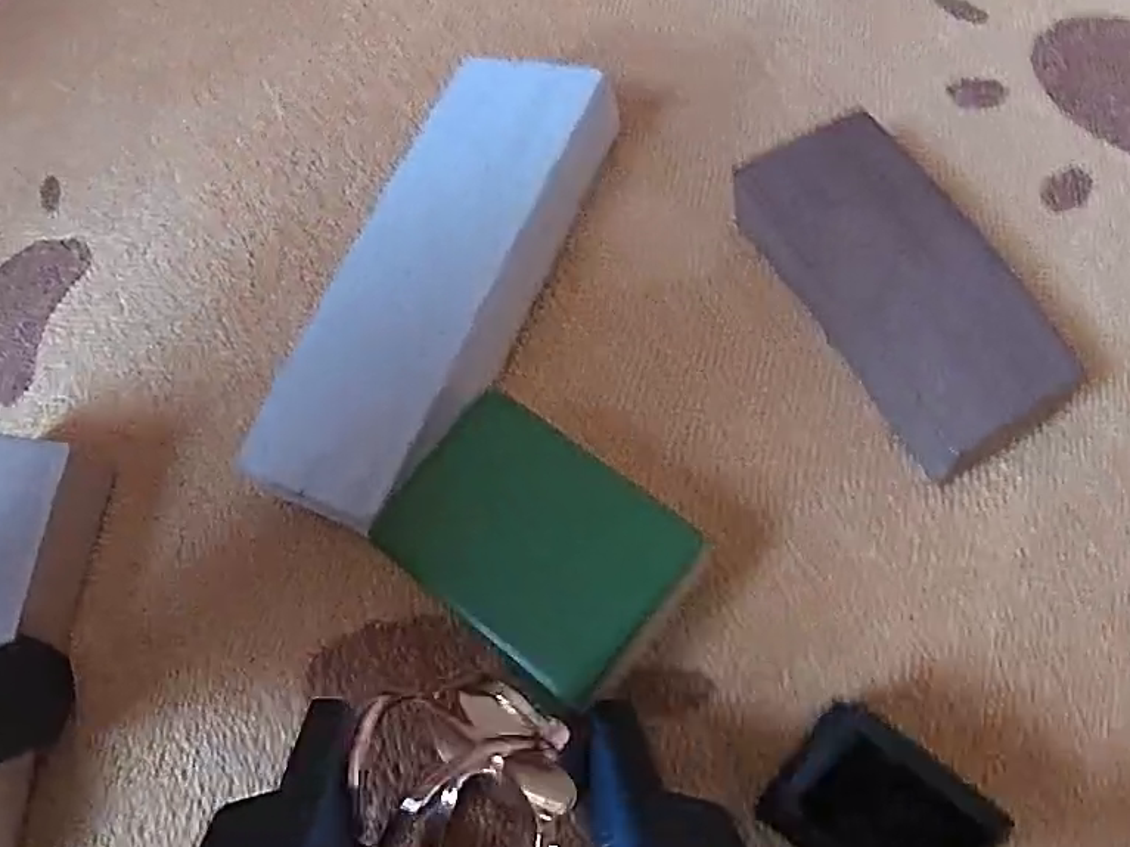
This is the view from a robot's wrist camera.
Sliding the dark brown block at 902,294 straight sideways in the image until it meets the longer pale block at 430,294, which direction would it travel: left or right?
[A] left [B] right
A
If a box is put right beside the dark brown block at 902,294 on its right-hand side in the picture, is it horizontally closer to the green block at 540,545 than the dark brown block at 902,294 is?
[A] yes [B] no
B
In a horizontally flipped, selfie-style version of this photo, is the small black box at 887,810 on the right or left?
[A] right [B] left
B
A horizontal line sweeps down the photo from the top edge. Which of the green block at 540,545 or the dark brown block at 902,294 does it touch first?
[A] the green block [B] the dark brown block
B
